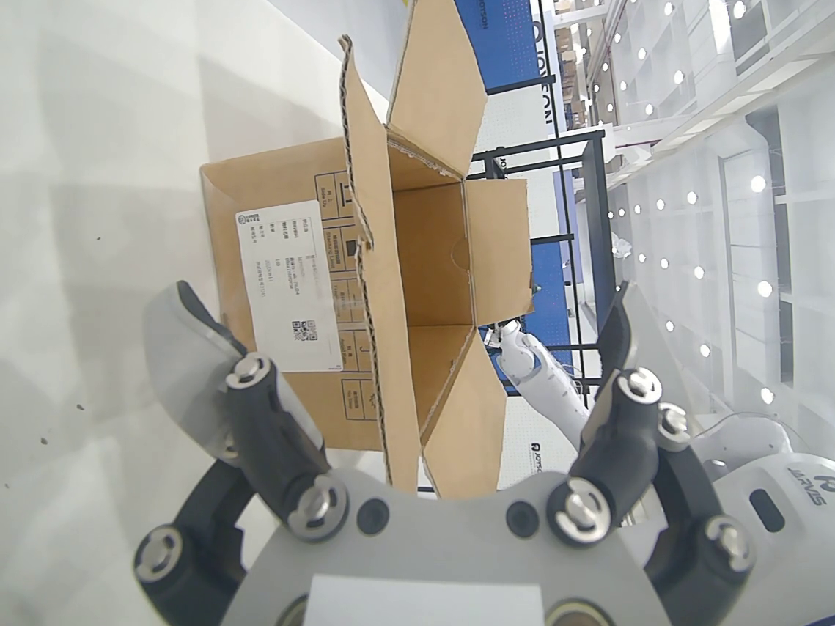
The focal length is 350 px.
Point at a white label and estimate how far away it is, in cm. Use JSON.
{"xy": [281, 240], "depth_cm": 26.3}
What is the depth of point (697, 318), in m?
5.138
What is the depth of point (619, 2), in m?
4.491
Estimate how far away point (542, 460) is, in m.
3.341
